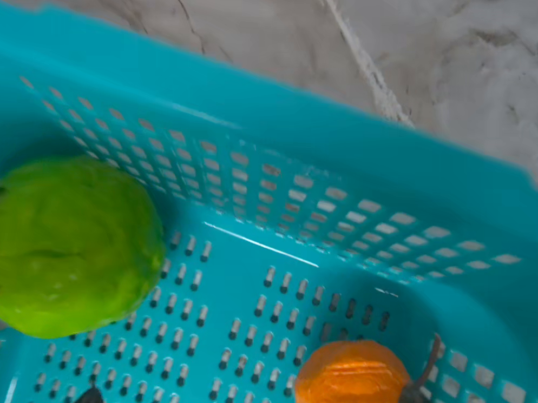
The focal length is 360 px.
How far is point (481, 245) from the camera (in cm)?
10.7
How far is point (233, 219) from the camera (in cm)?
18.9
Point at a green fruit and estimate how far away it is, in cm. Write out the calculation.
Position in the image: (73, 248)
Endpoints: (67, 158), (75, 332)
Size in pixels = √((75 − 67)² + (332 − 158)²) = 174 px
Actual size ≈ 6.6 cm
Depth = focal length × actual size ÷ size in pixels = 360 × 6.6 ÷ 174 = 13.7 cm
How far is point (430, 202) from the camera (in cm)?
9.5
